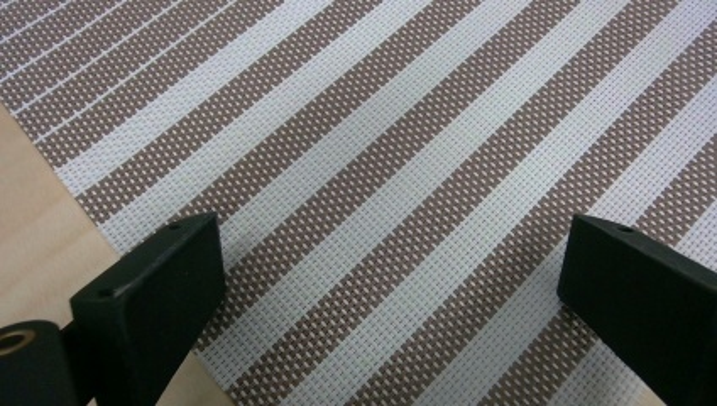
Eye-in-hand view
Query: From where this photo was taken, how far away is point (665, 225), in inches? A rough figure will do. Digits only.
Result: 4
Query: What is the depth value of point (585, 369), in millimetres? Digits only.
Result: 93
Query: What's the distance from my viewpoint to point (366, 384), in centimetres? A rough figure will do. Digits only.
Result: 9
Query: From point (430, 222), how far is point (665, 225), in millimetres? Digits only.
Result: 66
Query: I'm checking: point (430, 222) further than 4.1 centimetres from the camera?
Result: Yep.
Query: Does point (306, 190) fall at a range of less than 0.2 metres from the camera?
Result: Yep.
